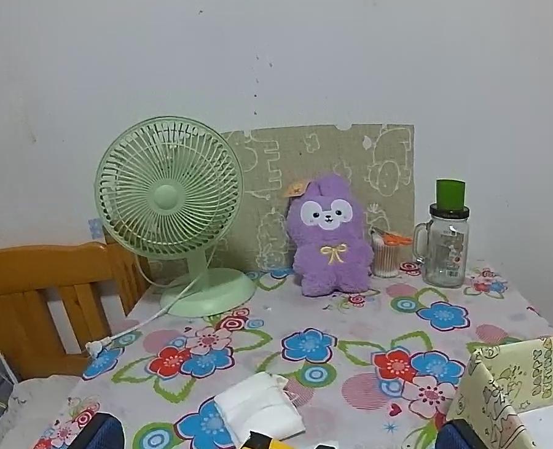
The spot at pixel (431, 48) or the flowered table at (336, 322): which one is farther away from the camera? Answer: It would be the spot at pixel (431, 48).
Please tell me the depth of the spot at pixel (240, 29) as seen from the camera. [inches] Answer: Roughly 25.9 inches.
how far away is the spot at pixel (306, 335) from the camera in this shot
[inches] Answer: About 20.3 inches.
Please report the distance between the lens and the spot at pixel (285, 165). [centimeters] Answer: Depth: 72.7 centimeters.
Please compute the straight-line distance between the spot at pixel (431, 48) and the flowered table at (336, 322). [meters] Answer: About 0.562 meters apart.
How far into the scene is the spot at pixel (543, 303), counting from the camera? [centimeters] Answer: Roughly 77.3 centimeters.
